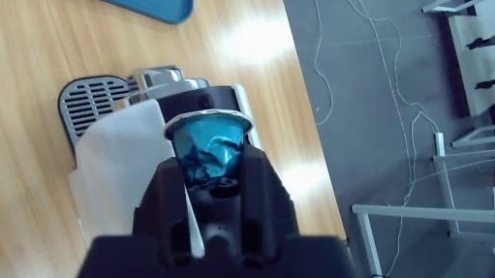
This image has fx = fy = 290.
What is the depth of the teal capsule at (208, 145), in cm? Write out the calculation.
True span ≈ 2.9 cm
Opposite edges: (208, 109), (210, 185)
Span in the image = √((210 − 208)² + (185 − 109)²) = 76 px
Distance from the camera = focal length × true span ÷ span in the image = 290 × 2.9 ÷ 76 = 11.1 cm
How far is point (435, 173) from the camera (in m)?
2.533
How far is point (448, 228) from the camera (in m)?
2.592
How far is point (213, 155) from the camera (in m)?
0.105
